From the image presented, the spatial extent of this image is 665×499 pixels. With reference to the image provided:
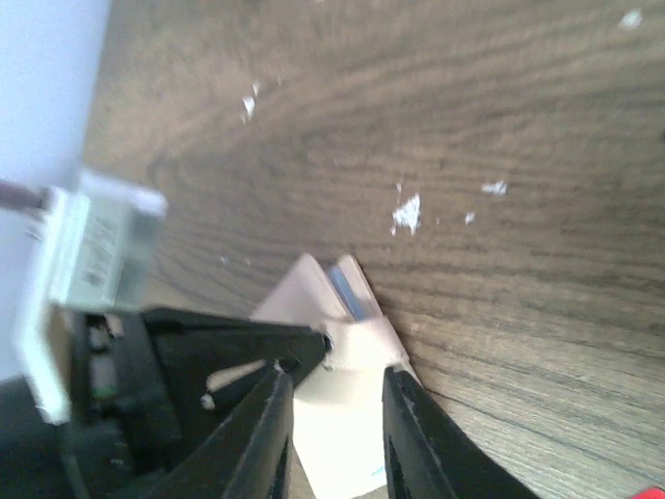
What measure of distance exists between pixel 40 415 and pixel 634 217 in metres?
0.209

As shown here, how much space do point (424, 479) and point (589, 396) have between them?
0.111 metres

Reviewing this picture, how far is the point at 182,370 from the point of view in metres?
0.142

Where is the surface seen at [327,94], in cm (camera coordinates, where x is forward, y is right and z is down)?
(24.5, -0.2, -9.4)

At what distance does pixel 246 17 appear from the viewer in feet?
1.031

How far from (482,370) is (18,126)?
62.6cm

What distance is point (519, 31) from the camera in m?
0.174

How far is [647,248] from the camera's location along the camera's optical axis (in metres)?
0.136

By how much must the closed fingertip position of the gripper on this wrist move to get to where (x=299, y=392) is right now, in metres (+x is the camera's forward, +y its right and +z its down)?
(0.128, -0.019, 0.045)

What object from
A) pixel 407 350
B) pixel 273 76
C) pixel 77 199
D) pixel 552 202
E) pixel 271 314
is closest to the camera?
pixel 77 199

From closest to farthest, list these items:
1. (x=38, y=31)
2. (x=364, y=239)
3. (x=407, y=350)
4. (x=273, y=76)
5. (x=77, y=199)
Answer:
(x=77, y=199)
(x=407, y=350)
(x=364, y=239)
(x=273, y=76)
(x=38, y=31)

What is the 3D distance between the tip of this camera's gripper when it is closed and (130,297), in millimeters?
77

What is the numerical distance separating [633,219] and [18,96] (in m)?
0.662

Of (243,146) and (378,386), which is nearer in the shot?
(378,386)

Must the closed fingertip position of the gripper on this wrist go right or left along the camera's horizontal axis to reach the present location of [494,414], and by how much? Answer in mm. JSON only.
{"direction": "right", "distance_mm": 64}

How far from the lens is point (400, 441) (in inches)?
3.11

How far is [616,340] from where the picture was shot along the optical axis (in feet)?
0.455

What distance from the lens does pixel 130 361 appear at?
0.137 meters

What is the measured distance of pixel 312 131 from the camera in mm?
250

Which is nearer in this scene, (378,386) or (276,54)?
(378,386)

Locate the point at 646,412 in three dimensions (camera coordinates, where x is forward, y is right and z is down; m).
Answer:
(0.131, 0.104, 0.053)

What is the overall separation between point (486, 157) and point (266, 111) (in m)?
0.165

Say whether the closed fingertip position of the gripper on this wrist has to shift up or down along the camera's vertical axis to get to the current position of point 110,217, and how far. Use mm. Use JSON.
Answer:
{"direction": "up", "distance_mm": 44}

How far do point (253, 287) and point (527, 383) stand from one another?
17.2 cm

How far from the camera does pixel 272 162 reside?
0.270 metres

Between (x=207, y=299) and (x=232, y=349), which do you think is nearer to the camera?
(x=232, y=349)

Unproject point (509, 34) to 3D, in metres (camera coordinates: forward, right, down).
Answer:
(0.176, 0.079, -0.094)
